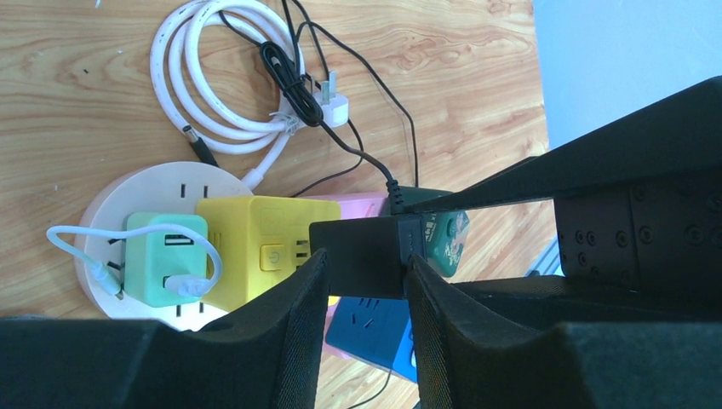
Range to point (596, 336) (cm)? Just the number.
3.3
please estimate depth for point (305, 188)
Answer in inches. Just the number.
11.8
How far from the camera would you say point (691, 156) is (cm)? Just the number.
9.3
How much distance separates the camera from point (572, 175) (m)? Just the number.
0.120
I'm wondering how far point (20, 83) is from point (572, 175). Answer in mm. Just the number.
249
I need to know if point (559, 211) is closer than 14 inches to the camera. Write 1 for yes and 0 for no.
1
